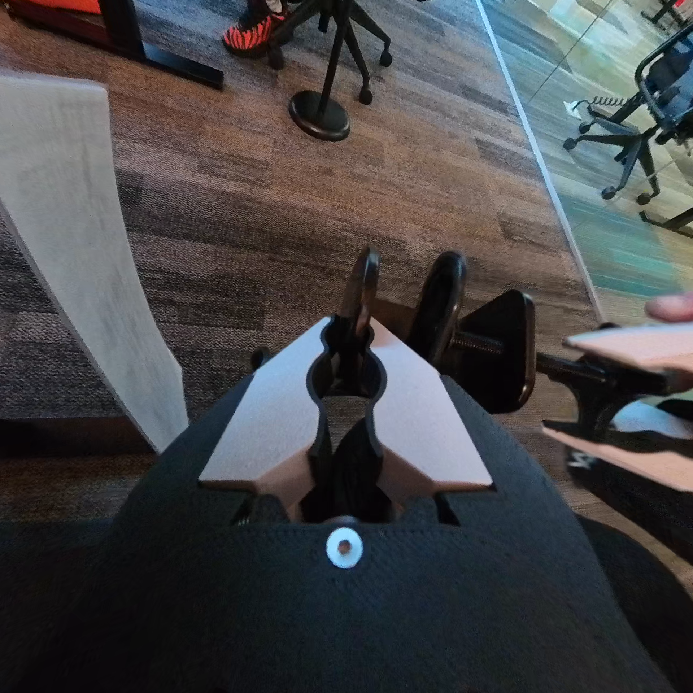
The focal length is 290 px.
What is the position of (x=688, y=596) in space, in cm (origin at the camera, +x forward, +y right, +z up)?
(23.0, 27.1, -19.8)

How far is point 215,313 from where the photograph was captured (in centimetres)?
75.6

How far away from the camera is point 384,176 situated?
1171mm

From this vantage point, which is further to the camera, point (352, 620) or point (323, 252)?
point (323, 252)

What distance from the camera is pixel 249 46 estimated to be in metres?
1.11

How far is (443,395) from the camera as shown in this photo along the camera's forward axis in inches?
3.37

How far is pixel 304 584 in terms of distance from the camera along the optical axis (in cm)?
4.5

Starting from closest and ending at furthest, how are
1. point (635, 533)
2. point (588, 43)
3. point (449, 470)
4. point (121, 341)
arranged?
point (449, 470), point (121, 341), point (635, 533), point (588, 43)

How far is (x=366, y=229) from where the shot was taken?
40.87 inches

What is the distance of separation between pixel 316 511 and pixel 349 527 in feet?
0.96

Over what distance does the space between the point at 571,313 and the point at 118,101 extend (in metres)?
1.81

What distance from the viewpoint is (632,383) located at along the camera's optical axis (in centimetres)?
13.7

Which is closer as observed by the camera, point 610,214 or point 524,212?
point 524,212

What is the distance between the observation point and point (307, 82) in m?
1.22

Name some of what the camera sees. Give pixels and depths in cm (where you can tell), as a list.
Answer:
- red-and-black striped shoe (251, 35): 109.4 cm
- office chair (637, 112)
- black screw clamp (487, 348): 13.3 cm

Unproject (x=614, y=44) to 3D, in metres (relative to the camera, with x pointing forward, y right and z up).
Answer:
(3.143, 2.893, 3.264)

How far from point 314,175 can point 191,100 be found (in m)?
0.46

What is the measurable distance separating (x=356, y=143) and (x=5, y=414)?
134.0 centimetres
